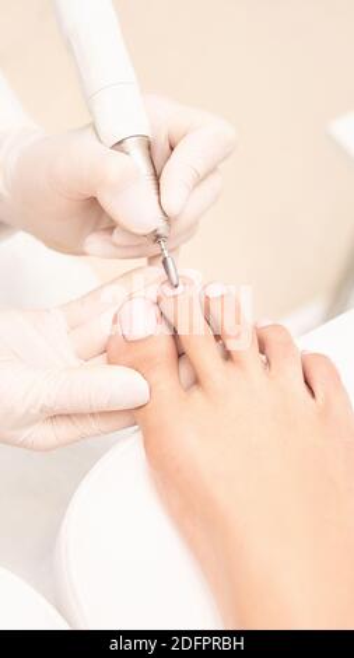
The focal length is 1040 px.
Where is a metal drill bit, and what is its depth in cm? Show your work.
Position in the image: (168, 263)
Opposite edges: (160, 238), (177, 287)
Apparent size = √((177 - 160)² + (287 - 238)²) = 52 px
True size ≈ 2.8 cm
Depth = focal length · true size / apparent size = 1040 · 2.8 / 52 = 56.0 cm
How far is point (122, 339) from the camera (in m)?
0.56
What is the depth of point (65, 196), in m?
0.60
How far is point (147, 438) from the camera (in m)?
0.53
